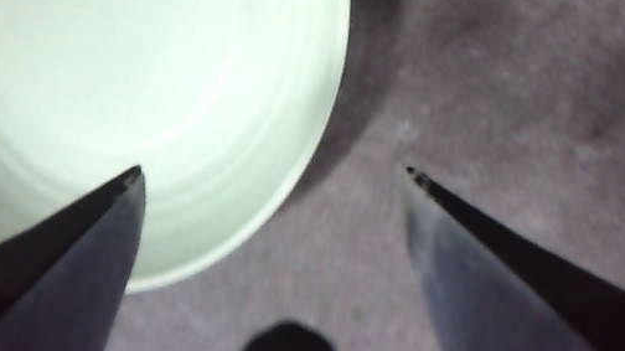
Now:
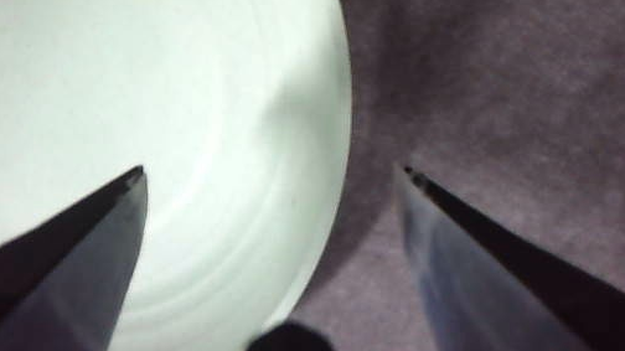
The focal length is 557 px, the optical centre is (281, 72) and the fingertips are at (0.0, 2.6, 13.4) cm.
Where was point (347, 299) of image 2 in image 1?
[337, 194]
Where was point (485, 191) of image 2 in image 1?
[457, 103]
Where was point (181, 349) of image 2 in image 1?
[197, 230]
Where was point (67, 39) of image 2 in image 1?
out of view
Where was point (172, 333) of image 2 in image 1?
[190, 218]
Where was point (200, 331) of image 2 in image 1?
[213, 215]
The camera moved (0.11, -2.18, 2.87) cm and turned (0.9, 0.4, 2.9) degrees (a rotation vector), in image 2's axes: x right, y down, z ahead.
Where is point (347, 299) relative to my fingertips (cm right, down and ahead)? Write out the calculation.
Match in image 1: (337, 194)
Lens distortion: small
Corrected for the turn = (337, 194) rotated by (-0.9, -0.4, -2.9) degrees = (340, 200)
Parallax in y = 200 - 299 = -99 px
Pixels from centre = 200 - 72 = 128 px
Depth = (focal length * move down - pixels from centre * move ahead) / parallax = (557 * (-2.18) - 128 * 2.87) / (-99) = (-1214.26 - 367.36) / (-99) = -1581.62 / (-99) = 16.0 cm
Right of the camera = (x - centre x) * depth / focal length = (347 - 281) * 16.0 / 557 = 1.9 cm
Down from the camera = (y - centre y) * depth / focal length = (299 - 72) * 16.0 / 557 = 6.5 cm
From the fingertips = (right, down, depth) - fingertips = (1.9, 6.5, 16.0) - (0.0, 2.6, 13.4) = (1.9, 3.9, 2.6) cm
Between the fingers? no
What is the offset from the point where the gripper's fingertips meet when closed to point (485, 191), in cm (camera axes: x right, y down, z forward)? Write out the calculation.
Match in image 1: (457, 103)
Lens distortion: small
Corrected for the turn = (457, 103) rotated by (-0.9, -0.4, -2.9) degrees = (454, 103)
Parallax in y = 103 - 191 = -88 px
Pixels from centre = 103 - 72 = 31 px
Depth = (focal length * move down - pixels from centre * move ahead) / parallax = (557 * (-2.18) - 31 * 2.87) / (-88) = (-1214.26 - 88.97) / (-88) = -1303.23 / (-88) = 14.8 cm
Right of the camera = (x - centre x) * depth / focal length = (485 - 281) * 14.8 / 557 = 5.4 cm
Down from the camera = (y - centre y) * depth / focal length = (191 - 72) * 14.8 / 557 = 3.2 cm
From the fingertips = (right, down, depth) - fingertips = (5.4, 3.2, 14.8) - (0.0, 2.6, 13.4) = (5.4, 0.6, 1.4) cm
Between the fingers? no
